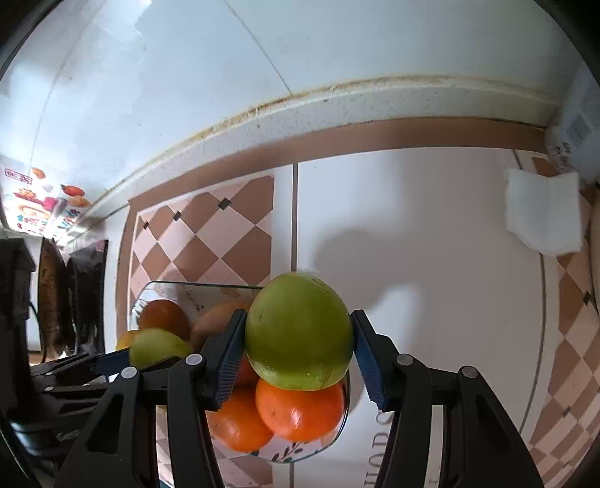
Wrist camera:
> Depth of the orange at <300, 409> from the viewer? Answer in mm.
Approximately 111 millimetres.
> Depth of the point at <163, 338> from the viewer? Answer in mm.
Approximately 153 millimetres.
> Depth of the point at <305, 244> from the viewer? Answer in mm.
Approximately 194 millimetres.
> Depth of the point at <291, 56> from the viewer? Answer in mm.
Approximately 129 millimetres.
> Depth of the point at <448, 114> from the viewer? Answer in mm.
Approximately 156 millimetres.
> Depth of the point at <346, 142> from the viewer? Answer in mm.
Approximately 195 millimetres.
